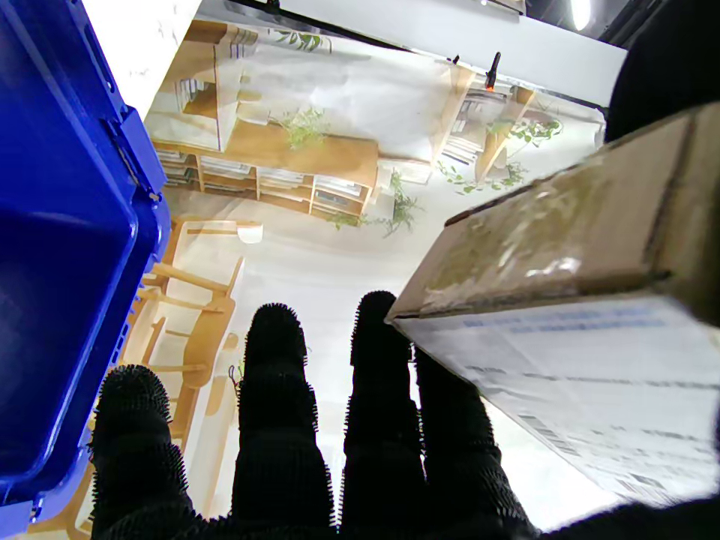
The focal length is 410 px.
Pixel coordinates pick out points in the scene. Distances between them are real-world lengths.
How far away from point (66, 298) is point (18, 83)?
0.134 metres

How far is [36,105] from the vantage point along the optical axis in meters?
0.195

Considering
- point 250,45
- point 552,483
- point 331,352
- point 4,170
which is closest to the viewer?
point 4,170

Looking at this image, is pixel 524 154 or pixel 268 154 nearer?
pixel 268 154

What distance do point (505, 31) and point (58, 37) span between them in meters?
2.052

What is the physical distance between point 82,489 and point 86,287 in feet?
1.592

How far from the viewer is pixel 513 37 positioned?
1790mm

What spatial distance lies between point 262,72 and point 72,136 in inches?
38.85

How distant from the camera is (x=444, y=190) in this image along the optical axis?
982 mm

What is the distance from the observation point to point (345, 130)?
3.313 ft

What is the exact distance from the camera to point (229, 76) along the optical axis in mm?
1062

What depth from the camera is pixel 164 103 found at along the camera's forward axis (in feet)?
3.220

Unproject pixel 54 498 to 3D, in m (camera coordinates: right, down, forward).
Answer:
(-0.162, 0.122, 0.219)

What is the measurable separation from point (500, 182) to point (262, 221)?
57.4 cm

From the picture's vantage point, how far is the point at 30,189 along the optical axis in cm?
26.0

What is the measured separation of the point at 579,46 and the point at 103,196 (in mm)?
2194

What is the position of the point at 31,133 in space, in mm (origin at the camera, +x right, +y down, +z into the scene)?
(-167, -69, 213)

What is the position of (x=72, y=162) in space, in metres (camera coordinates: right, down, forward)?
(-0.159, -0.060, 0.231)

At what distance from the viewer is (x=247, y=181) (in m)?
0.894

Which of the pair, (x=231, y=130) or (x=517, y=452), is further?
(x=231, y=130)

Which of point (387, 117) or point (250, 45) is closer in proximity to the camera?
point (387, 117)

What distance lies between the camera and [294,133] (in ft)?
3.316

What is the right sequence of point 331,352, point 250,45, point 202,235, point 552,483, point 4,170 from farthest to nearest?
1. point 250,45
2. point 202,235
3. point 331,352
4. point 552,483
5. point 4,170
